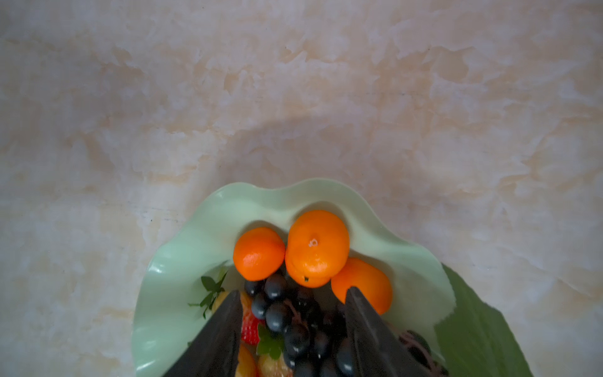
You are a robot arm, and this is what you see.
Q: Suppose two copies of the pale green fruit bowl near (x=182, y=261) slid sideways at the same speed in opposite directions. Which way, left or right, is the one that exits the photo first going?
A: left
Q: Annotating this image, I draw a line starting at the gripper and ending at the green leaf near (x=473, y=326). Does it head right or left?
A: right
